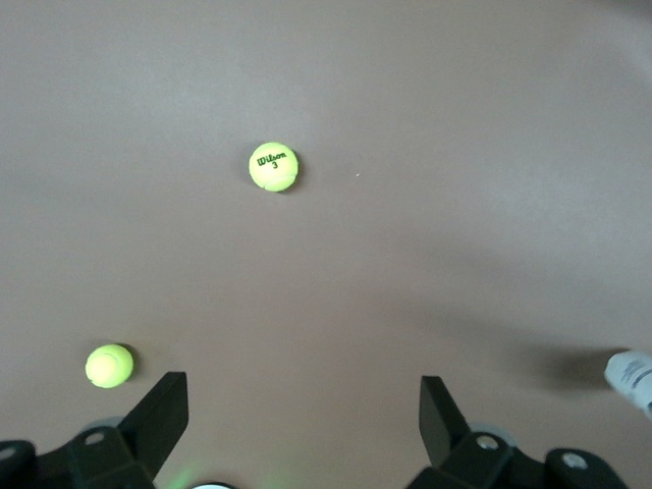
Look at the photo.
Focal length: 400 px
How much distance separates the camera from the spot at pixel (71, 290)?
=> 65.3 centimeters
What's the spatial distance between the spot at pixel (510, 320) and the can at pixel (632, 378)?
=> 17.9 centimeters
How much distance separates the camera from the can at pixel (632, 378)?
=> 57.3 centimeters
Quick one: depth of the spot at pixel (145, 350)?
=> 66.8 centimeters
